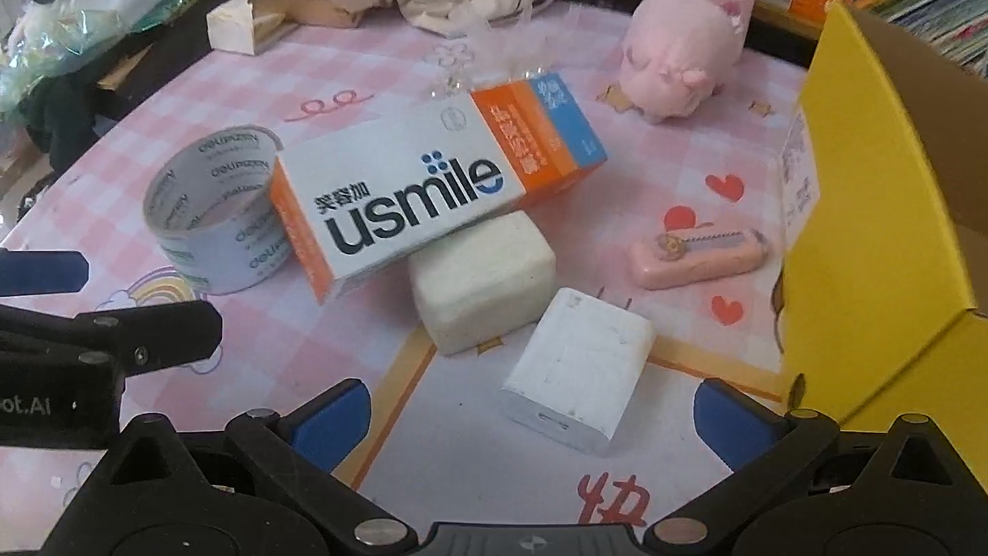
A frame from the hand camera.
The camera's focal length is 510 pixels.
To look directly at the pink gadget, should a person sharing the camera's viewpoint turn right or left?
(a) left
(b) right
b

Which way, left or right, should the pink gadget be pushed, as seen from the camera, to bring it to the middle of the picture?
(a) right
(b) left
b

